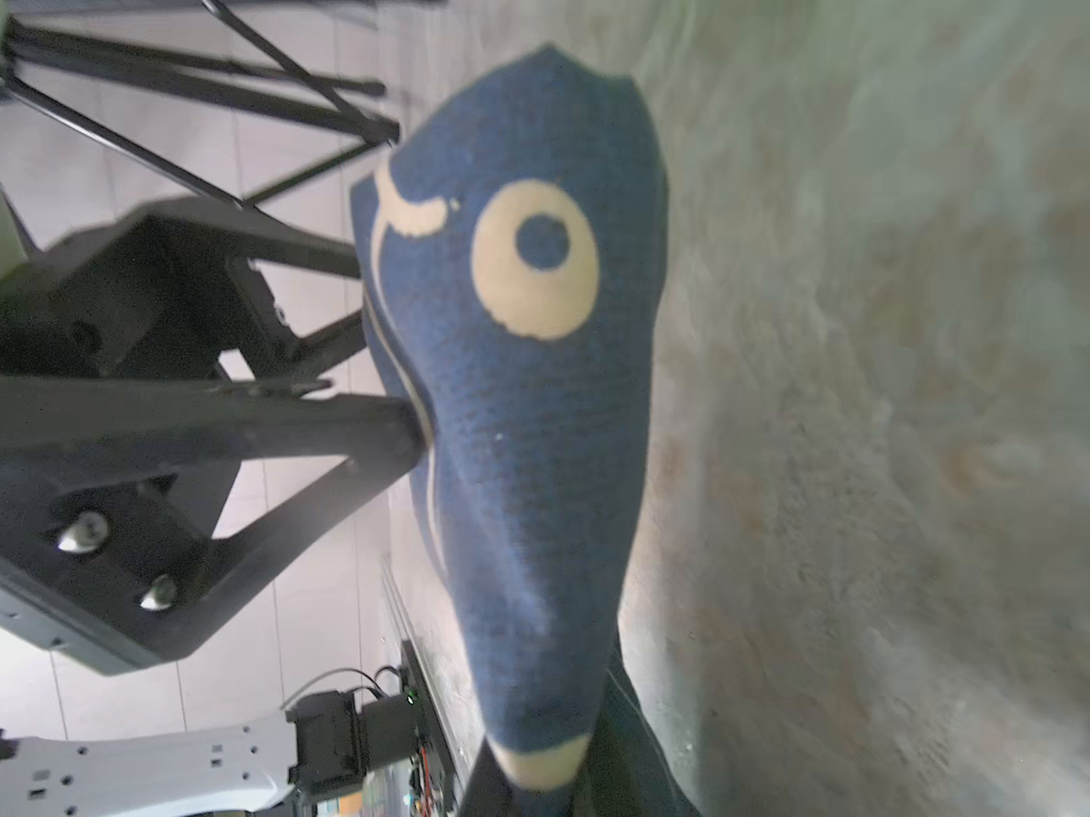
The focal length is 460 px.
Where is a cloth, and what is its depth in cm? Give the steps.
Pixel: (511, 215)
Endpoints: (494, 71), (575, 774)
Size in pixels = √((575 - 494)² + (774 - 71)²) = 708 px
Actual size ≈ 8.6 cm
Distance = focal length · actual size / size in pixels = 460 · 8.6 / 708 = 5.6 cm
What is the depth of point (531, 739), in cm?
6.2
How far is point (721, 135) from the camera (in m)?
0.134
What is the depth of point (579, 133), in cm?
5.3
